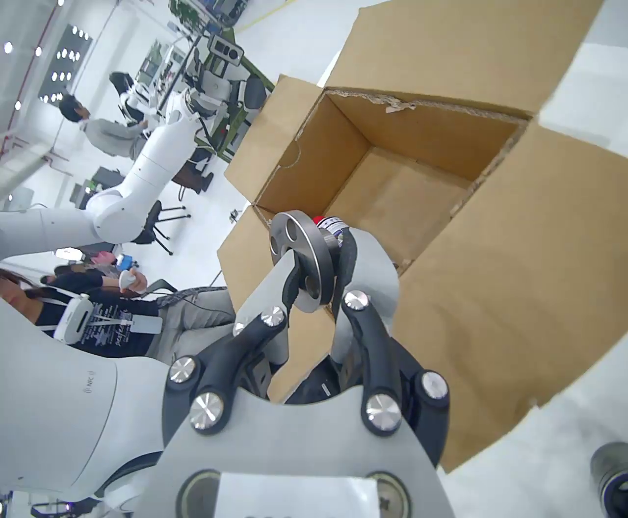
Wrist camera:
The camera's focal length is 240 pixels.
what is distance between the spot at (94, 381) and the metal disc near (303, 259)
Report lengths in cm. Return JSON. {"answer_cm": 44.2}
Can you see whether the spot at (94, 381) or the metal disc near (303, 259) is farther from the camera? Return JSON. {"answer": "spot at (94, 381)"}
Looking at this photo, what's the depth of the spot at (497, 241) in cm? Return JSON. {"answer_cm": 16.3}
